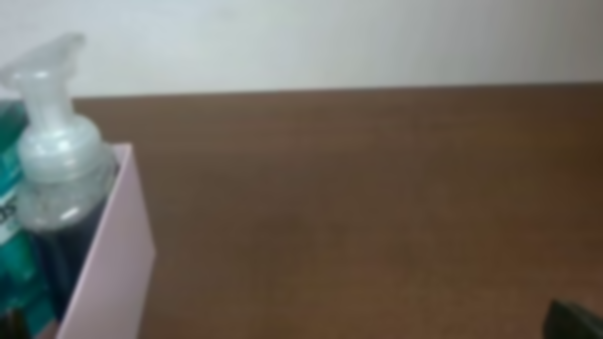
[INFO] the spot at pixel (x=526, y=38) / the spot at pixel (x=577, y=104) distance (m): 0.10
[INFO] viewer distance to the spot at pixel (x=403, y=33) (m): 0.59
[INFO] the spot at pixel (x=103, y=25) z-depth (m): 0.58
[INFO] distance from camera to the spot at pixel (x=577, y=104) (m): 0.57
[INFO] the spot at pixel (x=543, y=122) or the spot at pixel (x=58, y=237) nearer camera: spot at pixel (x=58, y=237)
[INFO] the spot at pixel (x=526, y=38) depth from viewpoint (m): 0.59
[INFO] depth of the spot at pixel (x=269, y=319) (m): 0.32
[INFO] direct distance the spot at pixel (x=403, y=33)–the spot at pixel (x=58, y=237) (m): 0.46
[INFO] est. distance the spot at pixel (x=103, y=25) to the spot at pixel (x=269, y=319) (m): 0.43
